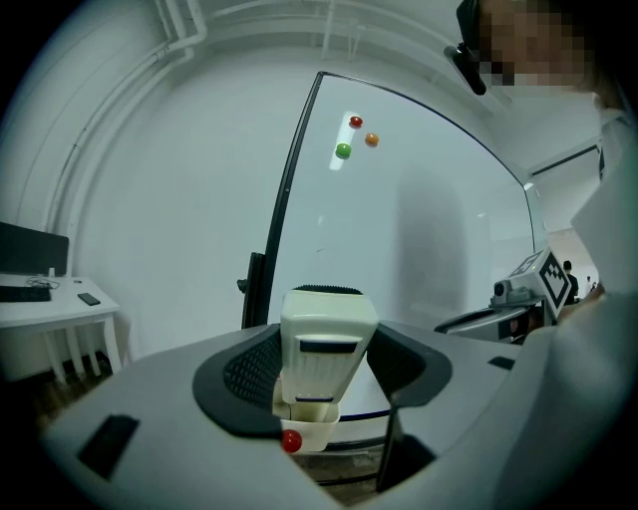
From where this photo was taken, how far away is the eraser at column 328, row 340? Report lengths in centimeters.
7 cm

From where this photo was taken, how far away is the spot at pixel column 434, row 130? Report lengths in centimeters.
31 cm

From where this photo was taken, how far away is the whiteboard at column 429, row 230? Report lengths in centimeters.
27 cm

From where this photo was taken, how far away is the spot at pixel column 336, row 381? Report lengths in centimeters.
8 cm

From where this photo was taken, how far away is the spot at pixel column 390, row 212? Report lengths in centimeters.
26 cm

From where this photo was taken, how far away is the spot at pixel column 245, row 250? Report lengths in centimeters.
24 cm

